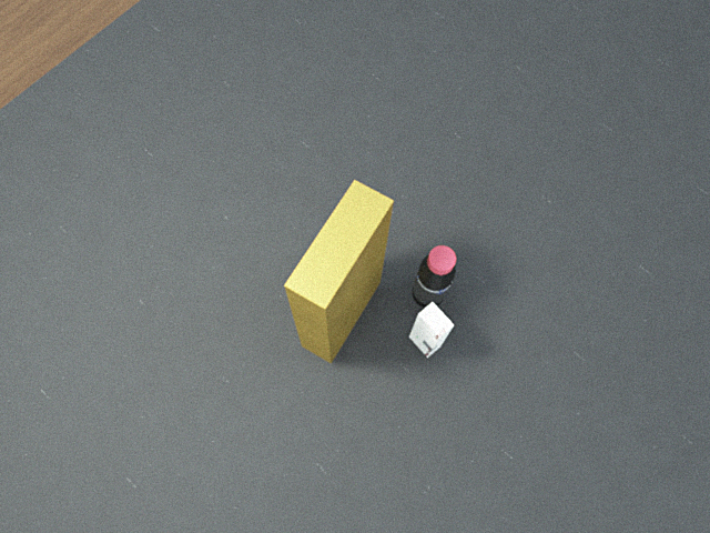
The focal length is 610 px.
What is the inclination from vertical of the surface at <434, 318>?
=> 89 degrees
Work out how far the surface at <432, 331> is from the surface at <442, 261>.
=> 0.08 m
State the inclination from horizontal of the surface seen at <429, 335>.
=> 90 degrees
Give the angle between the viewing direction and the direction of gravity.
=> 21 degrees
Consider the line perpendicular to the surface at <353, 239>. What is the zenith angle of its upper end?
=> 0 degrees
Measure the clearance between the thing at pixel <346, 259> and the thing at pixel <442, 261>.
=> 0.04 m
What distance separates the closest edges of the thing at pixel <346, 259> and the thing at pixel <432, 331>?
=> 0.07 m
